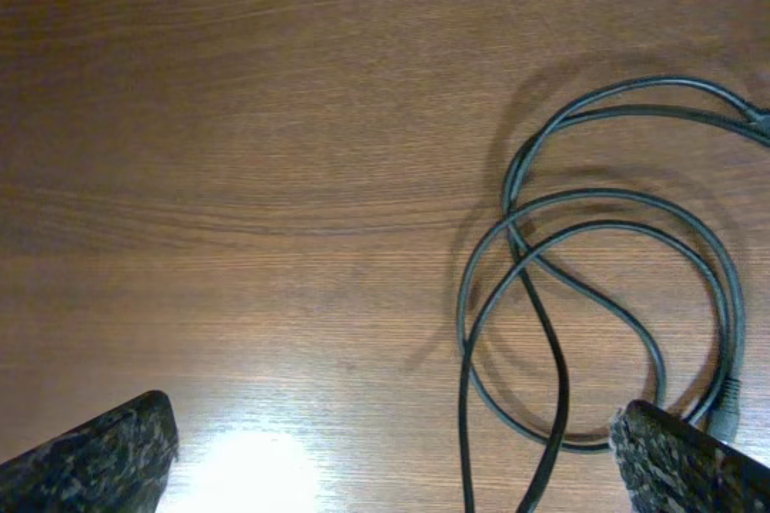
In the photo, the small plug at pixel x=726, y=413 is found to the right of the gripper.
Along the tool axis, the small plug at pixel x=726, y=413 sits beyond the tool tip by 5.5 inches.
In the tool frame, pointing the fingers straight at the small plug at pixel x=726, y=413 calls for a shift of 7.7 inches right and 5.4 inches down.
